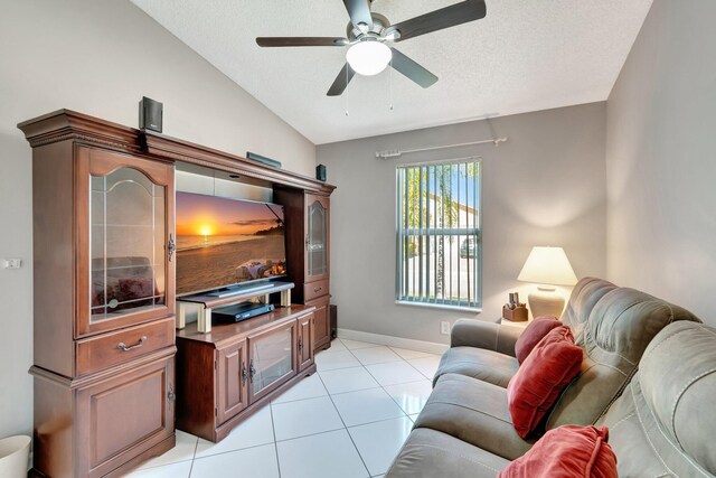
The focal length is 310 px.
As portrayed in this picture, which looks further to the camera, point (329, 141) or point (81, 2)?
point (329, 141)

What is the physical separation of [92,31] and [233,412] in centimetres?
262

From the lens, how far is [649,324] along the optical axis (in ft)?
3.65

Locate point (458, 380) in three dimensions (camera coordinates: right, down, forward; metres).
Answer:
(0.56, 0.79, 1.74)

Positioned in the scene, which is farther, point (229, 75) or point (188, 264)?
point (229, 75)

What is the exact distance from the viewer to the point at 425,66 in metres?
2.49

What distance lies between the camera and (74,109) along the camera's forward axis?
74.1 inches

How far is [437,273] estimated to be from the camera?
11.3 ft

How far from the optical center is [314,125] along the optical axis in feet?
11.8

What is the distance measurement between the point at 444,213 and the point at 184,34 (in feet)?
9.26

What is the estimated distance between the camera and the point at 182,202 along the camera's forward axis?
86.4 inches

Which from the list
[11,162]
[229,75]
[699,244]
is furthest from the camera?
[229,75]

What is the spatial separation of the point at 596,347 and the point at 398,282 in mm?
2342

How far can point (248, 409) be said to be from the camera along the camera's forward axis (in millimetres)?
2229

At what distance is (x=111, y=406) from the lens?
1.66 meters

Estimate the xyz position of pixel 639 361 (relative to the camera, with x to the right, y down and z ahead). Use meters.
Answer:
(1.02, 0.44, 1.13)

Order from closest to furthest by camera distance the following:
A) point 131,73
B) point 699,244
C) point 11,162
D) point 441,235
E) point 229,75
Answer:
point 699,244 → point 11,162 → point 131,73 → point 229,75 → point 441,235

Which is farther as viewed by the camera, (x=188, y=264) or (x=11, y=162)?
(x=188, y=264)

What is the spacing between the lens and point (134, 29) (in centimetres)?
218

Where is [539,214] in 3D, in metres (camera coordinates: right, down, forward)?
(1.73, -0.23, 2.95)

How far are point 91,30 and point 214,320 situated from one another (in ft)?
6.85

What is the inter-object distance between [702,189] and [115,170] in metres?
2.80

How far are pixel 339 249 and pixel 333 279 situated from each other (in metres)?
0.40
